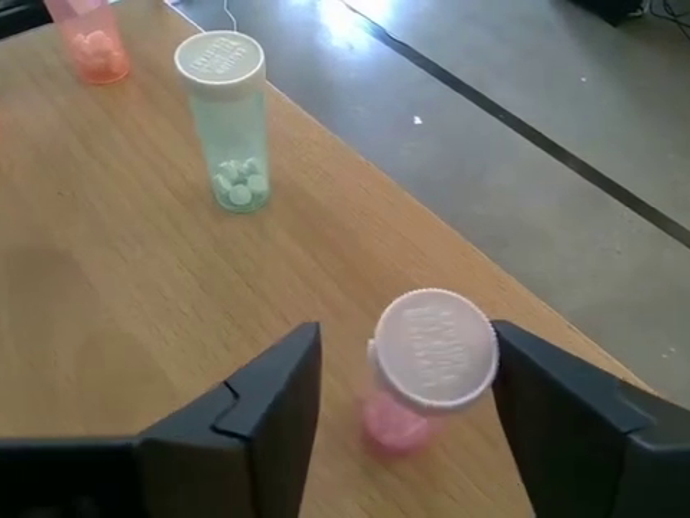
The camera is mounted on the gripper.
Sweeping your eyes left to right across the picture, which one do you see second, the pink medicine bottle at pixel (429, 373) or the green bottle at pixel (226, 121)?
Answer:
the pink medicine bottle
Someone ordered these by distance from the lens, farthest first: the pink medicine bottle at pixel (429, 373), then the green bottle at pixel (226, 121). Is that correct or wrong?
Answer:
wrong
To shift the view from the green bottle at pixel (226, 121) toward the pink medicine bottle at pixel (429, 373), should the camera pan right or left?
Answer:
right
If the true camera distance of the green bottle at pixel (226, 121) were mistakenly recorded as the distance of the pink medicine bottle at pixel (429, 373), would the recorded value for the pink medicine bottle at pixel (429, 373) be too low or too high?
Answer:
too high
